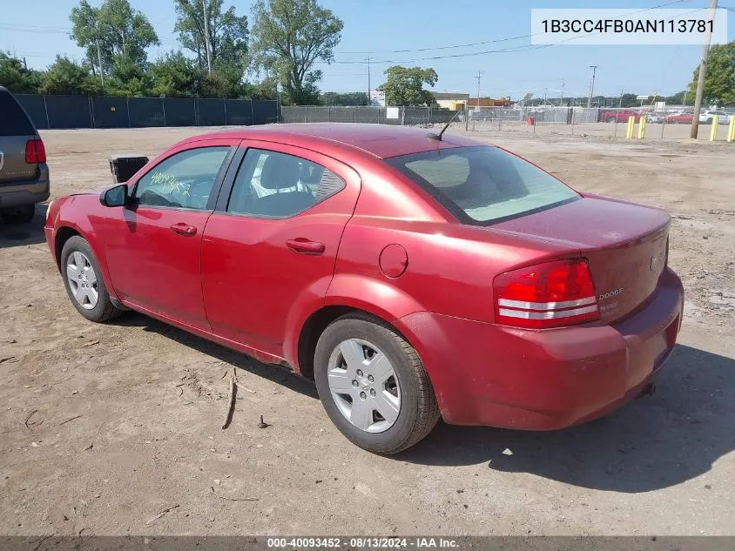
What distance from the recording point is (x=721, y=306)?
17.1 feet

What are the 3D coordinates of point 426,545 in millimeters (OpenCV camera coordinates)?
(244, 1122, 2488)

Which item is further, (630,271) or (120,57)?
(120,57)

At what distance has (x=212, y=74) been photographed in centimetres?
6099

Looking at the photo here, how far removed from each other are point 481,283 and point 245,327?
1603 mm

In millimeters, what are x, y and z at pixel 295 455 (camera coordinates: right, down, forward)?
(-376, 943, 3131)

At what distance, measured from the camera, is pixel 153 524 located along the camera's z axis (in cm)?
262

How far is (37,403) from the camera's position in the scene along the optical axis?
3.66 metres

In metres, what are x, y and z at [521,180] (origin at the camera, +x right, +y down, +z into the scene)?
(0.93, -0.57, 3.62)

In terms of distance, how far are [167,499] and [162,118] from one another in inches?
2195

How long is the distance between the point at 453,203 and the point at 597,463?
4.93ft

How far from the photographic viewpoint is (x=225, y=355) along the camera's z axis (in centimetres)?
438

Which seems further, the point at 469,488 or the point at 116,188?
the point at 116,188

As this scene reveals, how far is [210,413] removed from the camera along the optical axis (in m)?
3.56

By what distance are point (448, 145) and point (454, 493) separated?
78.4 inches

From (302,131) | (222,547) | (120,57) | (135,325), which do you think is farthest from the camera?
(120,57)

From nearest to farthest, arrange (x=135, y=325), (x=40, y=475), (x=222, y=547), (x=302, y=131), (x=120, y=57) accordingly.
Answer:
1. (x=222, y=547)
2. (x=40, y=475)
3. (x=302, y=131)
4. (x=135, y=325)
5. (x=120, y=57)

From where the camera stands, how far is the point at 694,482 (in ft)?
9.39

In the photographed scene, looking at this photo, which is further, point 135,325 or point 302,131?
point 135,325

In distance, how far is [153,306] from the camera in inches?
165

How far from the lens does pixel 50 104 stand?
47263mm

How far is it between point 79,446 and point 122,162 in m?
5.69

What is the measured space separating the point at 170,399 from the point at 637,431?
9.02ft
